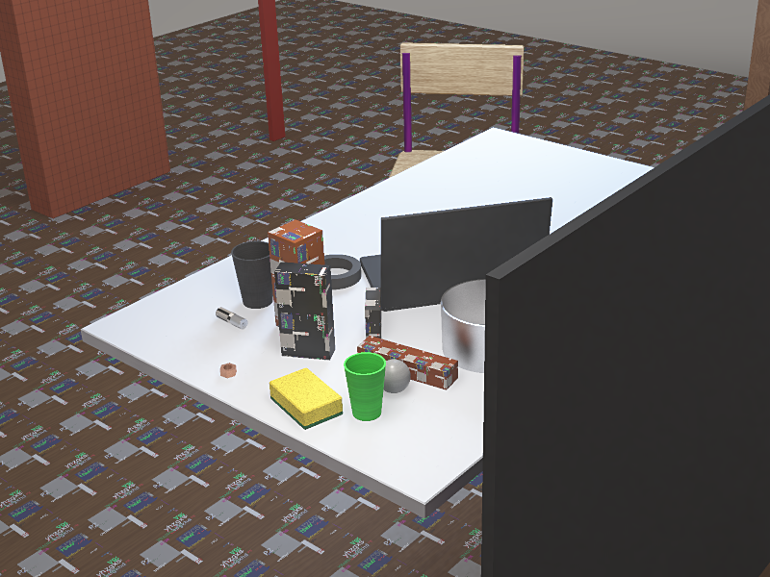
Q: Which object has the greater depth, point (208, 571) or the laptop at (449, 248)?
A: Point (208, 571) is further away.
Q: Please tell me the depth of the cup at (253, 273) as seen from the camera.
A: Around 2.09 m.
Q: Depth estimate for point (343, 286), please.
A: 2.19 m.
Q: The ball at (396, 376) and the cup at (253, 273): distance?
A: I'd say 0.41 m.
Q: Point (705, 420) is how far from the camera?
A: It's roughly 2.07 m from the lens.
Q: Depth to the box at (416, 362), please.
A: It's 1.88 m away.
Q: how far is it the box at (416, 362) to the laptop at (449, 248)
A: Estimated: 0.27 m.
